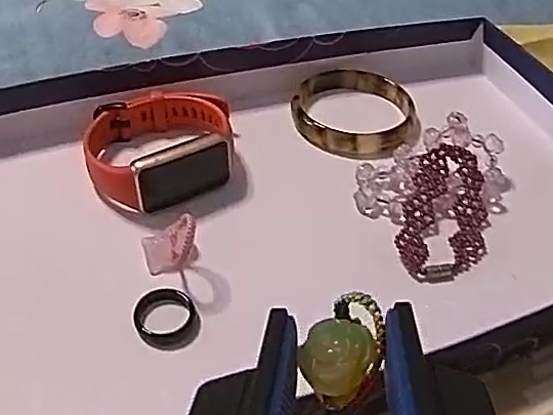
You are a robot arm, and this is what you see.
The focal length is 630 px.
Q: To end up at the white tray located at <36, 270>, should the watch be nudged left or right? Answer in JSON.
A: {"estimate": "left"}
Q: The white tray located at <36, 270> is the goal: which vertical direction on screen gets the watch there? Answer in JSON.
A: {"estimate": "down"}
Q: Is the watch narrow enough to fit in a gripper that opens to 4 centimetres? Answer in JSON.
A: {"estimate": false}
